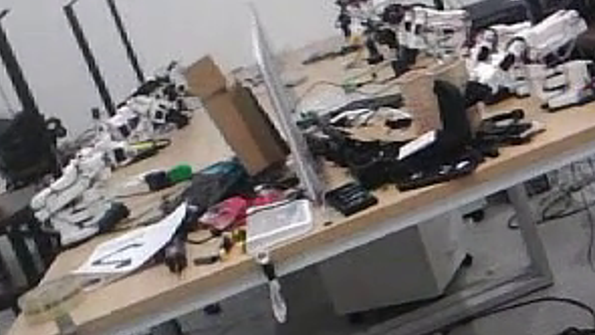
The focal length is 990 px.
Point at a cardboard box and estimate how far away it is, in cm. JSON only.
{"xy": [234, 109], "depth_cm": 217.2}
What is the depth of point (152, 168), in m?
2.742
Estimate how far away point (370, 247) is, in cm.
311.4
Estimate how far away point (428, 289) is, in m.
3.138
